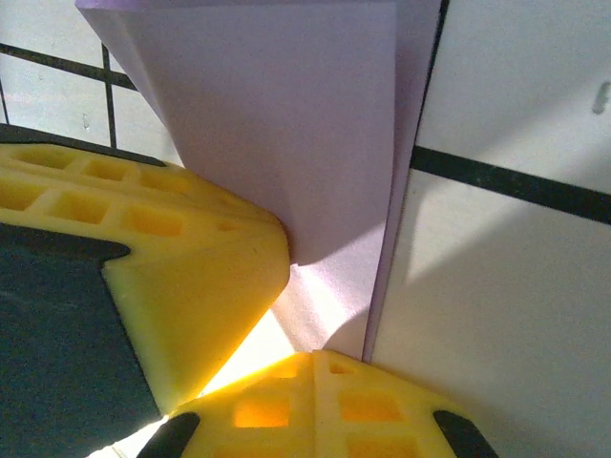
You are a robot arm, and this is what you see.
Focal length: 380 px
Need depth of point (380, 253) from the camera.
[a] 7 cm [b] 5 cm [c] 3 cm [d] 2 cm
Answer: [a] 7 cm
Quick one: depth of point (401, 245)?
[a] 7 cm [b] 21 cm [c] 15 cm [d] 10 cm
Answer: [a] 7 cm
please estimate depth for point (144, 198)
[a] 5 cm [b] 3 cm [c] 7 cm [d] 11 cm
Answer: [c] 7 cm
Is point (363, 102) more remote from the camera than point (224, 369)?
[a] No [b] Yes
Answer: [a] No
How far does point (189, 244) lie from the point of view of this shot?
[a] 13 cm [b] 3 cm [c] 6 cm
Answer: [c] 6 cm
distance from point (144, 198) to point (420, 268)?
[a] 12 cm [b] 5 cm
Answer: [b] 5 cm
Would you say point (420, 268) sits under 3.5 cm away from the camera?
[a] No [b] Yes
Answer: [a] No
